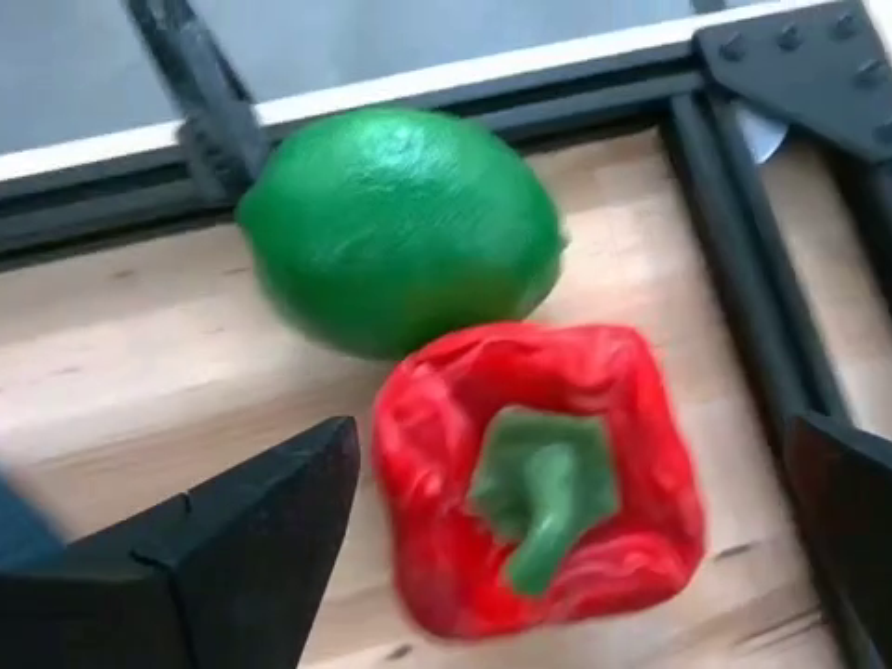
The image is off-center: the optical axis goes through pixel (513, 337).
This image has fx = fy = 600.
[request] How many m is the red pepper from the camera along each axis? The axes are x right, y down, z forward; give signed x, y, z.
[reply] (0.003, 0.028, 0.121)
